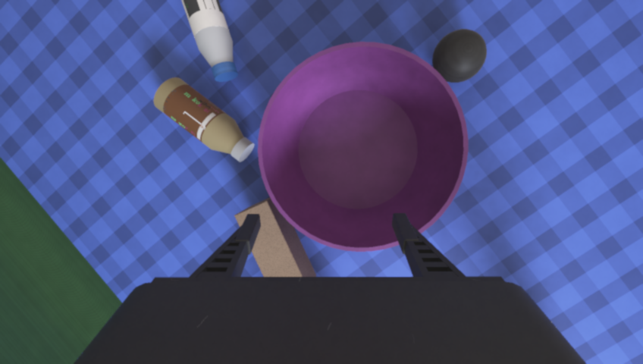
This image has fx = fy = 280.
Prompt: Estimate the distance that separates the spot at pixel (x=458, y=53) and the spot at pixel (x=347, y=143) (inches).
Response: 6

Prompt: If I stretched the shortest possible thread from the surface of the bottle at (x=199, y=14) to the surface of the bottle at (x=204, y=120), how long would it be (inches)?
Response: 1

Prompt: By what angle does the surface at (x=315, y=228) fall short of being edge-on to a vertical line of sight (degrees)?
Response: 8

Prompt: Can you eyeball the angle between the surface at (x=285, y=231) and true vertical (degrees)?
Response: 1

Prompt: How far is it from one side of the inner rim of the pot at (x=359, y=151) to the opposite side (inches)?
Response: 8

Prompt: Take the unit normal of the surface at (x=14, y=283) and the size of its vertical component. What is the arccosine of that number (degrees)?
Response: 90

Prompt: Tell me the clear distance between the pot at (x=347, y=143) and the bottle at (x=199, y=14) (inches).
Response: 3

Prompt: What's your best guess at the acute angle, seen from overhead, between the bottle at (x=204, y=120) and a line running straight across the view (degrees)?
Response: 37

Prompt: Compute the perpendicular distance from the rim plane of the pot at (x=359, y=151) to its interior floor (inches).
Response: 3

